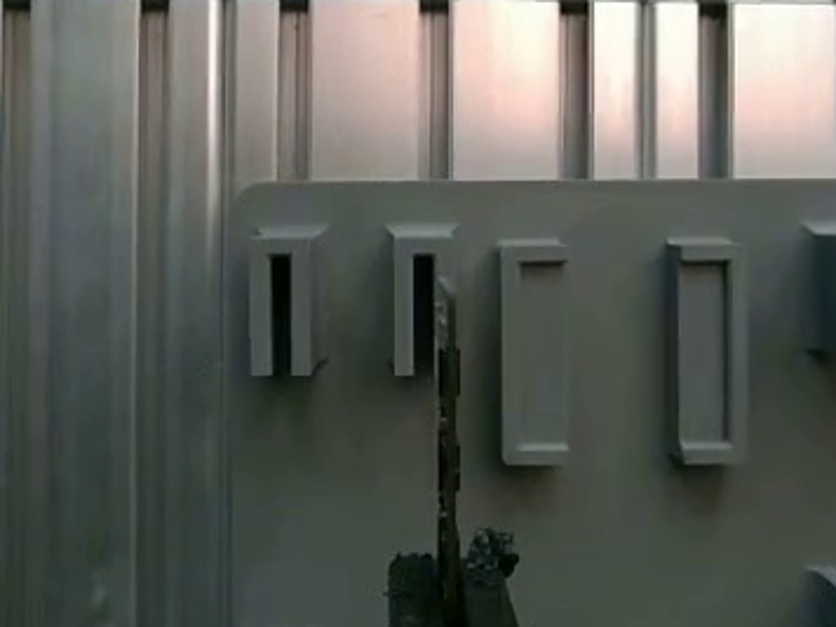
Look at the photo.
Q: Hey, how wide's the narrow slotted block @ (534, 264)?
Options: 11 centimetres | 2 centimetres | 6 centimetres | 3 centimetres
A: 2 centimetres
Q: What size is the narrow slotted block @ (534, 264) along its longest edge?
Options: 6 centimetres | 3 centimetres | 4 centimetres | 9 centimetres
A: 6 centimetres
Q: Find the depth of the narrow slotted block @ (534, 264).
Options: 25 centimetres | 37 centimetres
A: 25 centimetres
